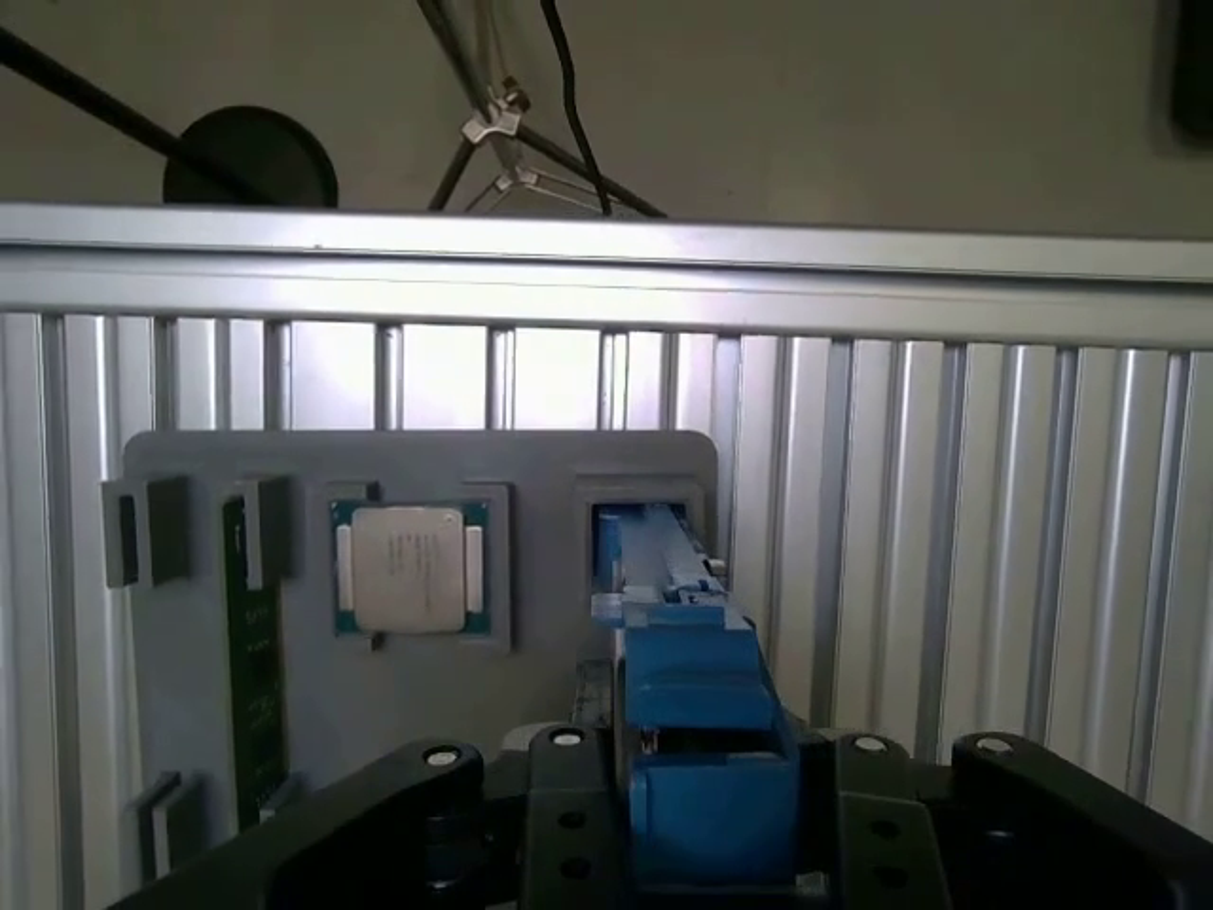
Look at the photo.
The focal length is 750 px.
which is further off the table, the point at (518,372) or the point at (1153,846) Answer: point at (1153,846)
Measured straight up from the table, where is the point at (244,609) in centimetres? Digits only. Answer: 2.8
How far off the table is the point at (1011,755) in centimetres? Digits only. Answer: 15.9
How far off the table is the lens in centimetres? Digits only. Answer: 26.5
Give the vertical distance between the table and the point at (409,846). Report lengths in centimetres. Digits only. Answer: 16.9
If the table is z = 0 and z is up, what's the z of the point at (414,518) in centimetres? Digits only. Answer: 2.1
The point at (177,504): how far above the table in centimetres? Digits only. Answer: 1.6
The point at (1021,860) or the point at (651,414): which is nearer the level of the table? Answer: point at (651,414)
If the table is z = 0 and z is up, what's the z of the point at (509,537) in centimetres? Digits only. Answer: 1.7
